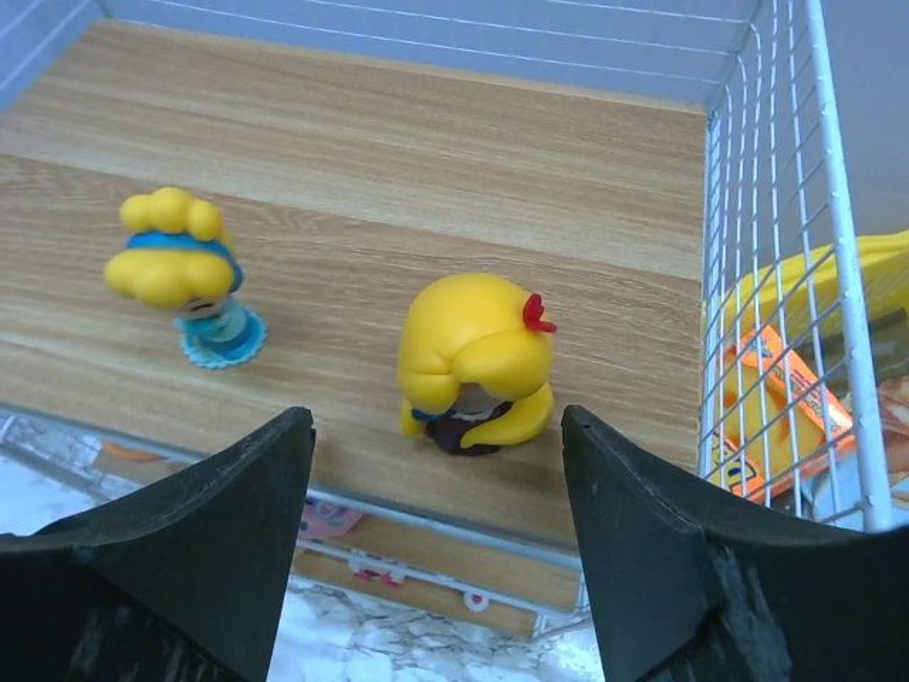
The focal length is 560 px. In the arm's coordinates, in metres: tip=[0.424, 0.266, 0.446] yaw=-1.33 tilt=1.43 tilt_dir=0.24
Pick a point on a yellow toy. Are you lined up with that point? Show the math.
Yellow toy: pixel (475, 355)
Going straight down, the gripper lands at: (435, 417)
Error right in the image ≈ 0.010 m
Error up in the image ≈ -0.006 m, after correcting for the viewing angle (in raw pixels, the point is above the landing spot)
Image right, in the arm's axes = (cos(yaw), sin(yaw)) = (cos(-1.33), sin(-1.33)) = (0.238, -0.971)
Image up, in the arm's axes = (-sin(yaw), cos(yaw)) = (0.971, 0.238)
Move = error right × image right + error up × image up = 0.010 × (0.238, -0.971) + (-0.006) × (0.971, 0.238) = (-0.003, -0.011) m
Goal = tip + move = (0.424, 0.266) + (-0.003, -0.011) = (0.421, 0.255) m
Length of the move = √((-0.003)² + (-0.011)²) = 0.011 m
Lined up (within 0.02 m)? 0.011 < 0.02, so yes
